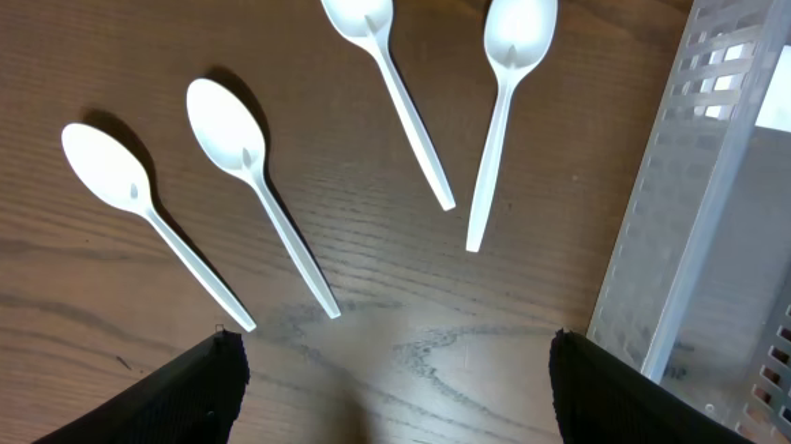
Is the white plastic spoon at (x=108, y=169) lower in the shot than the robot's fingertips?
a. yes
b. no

b

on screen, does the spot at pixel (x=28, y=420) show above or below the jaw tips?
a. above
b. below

b

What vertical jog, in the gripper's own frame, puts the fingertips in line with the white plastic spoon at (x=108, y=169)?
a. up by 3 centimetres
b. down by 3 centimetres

b

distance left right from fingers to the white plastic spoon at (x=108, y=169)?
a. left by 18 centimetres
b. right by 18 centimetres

a

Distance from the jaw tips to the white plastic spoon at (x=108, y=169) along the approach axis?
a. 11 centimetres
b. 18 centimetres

b

